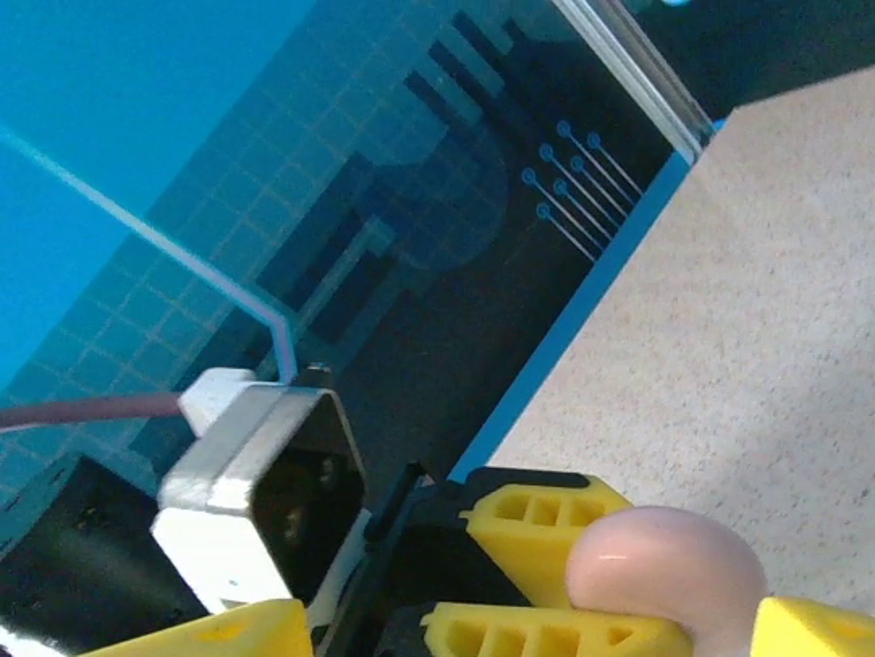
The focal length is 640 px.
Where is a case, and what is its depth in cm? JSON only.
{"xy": [672, 575], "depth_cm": 14.2}
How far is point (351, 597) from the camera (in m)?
0.178
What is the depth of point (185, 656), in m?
0.072
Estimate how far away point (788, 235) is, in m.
0.543
